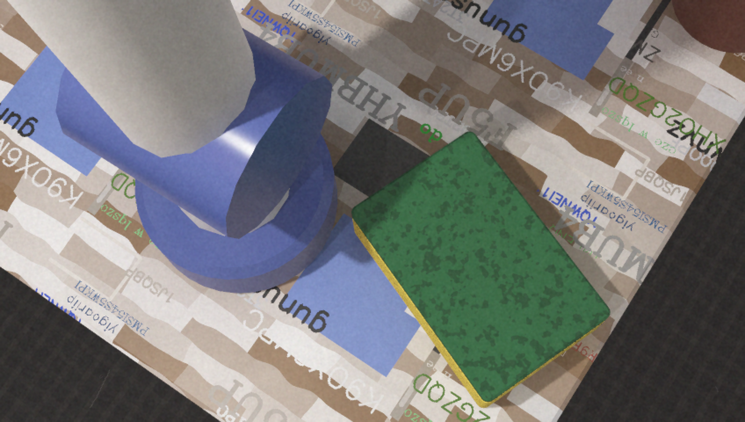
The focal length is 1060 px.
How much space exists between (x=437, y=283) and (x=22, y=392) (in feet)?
2.58

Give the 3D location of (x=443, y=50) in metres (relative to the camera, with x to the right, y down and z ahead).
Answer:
(0.033, -0.074, 0.489)

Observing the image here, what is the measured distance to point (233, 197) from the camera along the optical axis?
0.33 m

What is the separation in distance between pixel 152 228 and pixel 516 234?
149mm

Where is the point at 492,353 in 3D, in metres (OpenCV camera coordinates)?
(0.047, 0.057, 0.418)

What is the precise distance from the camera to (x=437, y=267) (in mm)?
429

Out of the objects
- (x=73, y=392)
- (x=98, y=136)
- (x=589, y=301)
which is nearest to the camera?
(x=98, y=136)

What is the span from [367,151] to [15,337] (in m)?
0.75

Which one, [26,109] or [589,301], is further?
[26,109]

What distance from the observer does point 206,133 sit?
12.65 inches

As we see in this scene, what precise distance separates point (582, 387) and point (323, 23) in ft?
2.24

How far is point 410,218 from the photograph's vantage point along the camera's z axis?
1.427 feet

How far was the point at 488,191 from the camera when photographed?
0.44 meters

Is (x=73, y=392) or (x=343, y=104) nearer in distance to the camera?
(x=343, y=104)

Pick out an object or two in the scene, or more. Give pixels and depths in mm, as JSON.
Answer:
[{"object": "sponge", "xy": [478, 268], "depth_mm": 428}]

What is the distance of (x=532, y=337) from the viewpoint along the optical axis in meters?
0.42

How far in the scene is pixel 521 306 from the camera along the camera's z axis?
42.3 centimetres

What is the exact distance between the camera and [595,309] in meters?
0.42
